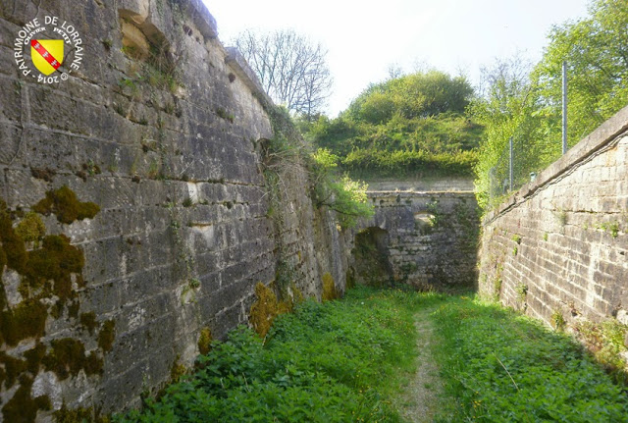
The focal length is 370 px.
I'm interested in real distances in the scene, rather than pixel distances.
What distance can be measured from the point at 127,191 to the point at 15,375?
148 centimetres

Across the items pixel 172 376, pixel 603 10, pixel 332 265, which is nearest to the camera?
pixel 172 376

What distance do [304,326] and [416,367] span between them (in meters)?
1.98

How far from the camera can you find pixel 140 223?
3188 millimetres

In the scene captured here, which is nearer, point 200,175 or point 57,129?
point 57,129

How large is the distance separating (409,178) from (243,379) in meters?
22.3

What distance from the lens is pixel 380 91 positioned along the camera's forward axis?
34.9 meters

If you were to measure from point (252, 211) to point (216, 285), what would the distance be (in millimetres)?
1593

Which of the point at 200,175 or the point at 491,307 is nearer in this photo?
the point at 200,175

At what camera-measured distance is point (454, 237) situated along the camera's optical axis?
15180mm

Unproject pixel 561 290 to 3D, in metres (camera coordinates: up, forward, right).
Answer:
(-1.19, 5.57, 3.76)

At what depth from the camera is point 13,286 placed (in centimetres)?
212

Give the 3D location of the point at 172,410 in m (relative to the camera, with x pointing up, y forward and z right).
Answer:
(-1.54, 2.83, -1.09)

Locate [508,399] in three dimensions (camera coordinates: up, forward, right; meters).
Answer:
(-1.90, 3.69, 1.96)

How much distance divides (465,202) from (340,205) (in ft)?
23.5

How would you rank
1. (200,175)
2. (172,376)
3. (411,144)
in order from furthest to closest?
(411,144), (200,175), (172,376)

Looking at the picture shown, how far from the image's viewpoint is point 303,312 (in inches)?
266

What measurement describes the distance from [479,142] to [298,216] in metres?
21.4

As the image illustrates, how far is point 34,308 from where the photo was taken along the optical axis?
2.21m

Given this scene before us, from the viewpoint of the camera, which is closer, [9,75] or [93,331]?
[9,75]

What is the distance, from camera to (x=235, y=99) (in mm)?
5500

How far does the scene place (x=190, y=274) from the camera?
152 inches

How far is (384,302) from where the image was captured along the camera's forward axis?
411 inches
